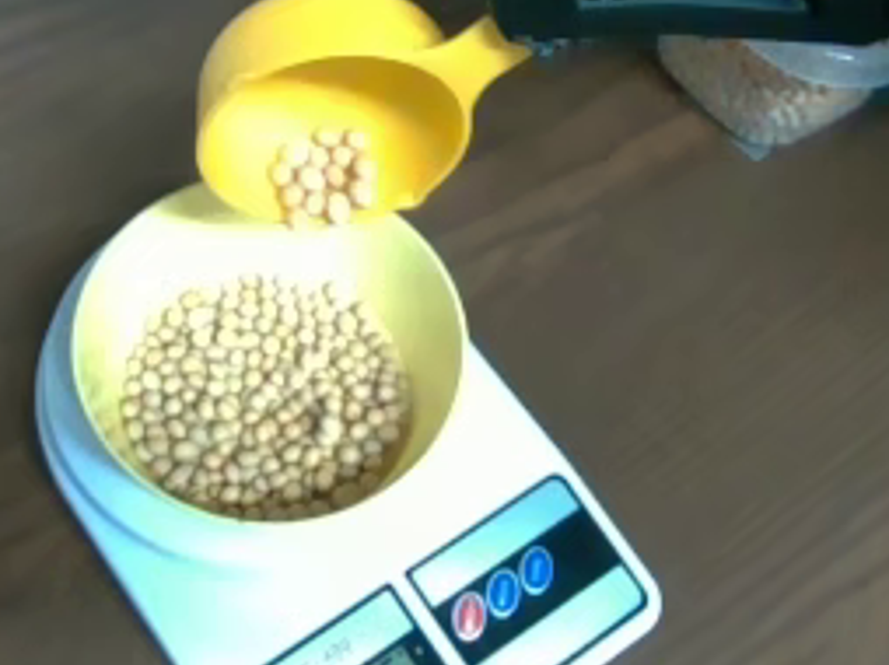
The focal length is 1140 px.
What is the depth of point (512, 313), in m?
0.450
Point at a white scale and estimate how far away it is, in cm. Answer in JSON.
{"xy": [362, 579], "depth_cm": 38.2}
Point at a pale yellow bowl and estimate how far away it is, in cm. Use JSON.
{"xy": [267, 386], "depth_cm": 37.9}
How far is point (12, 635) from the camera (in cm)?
39.1
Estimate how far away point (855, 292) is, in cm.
46.2
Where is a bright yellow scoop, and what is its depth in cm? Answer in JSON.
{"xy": [334, 106], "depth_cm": 26.9}
